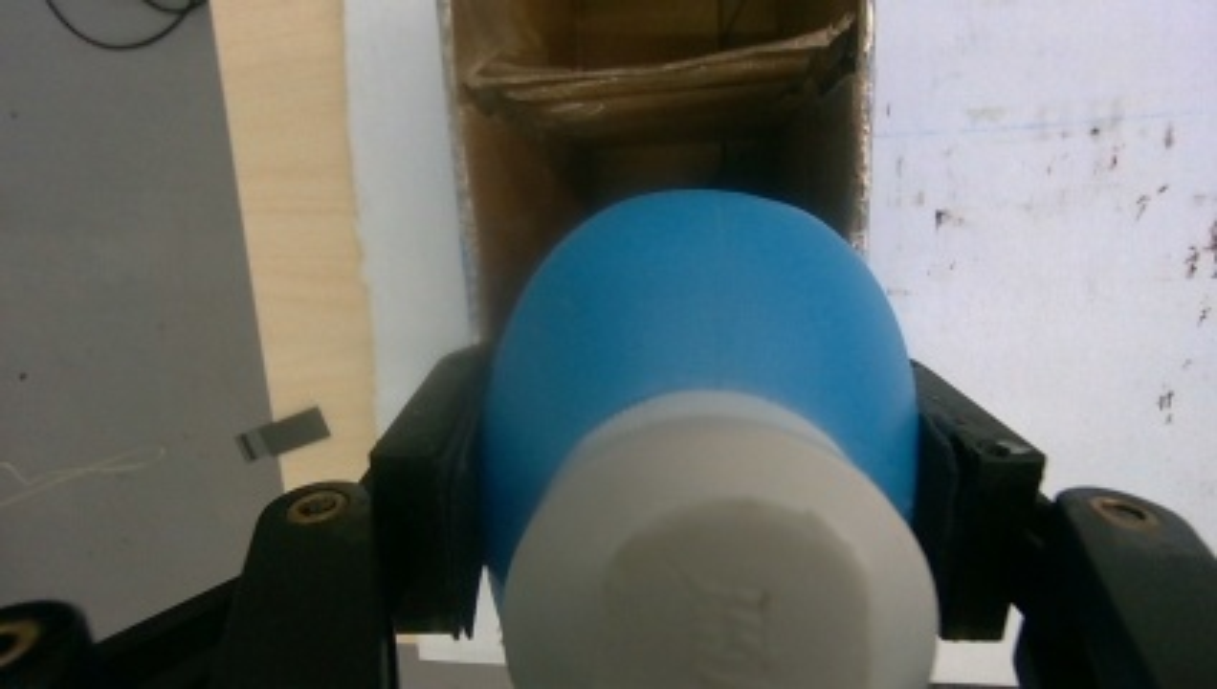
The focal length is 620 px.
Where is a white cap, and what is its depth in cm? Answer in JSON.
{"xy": [721, 566], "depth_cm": 5.6}
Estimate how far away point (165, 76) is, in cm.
96.2
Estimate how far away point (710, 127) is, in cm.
26.0
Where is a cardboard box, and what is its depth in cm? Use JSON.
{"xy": [627, 96], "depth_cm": 19.3}
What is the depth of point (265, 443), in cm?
38.6
